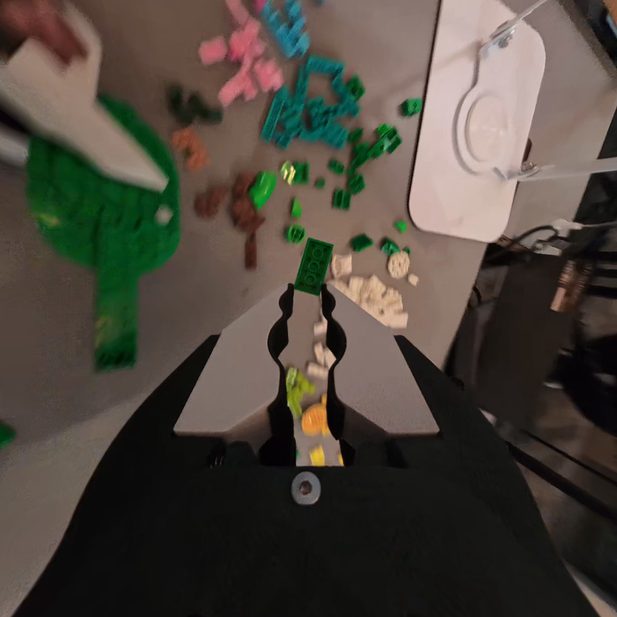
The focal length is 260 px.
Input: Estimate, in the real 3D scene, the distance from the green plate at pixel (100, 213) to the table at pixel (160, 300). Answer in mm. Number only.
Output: 86
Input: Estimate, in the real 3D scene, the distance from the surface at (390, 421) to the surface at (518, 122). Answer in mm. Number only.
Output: 407
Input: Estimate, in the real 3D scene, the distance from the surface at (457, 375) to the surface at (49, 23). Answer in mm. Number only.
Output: 438
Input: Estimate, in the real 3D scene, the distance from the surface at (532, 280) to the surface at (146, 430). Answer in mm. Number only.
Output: 494
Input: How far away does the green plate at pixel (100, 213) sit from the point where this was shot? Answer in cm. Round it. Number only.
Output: 12
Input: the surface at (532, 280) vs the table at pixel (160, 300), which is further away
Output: surface at (532, 280)
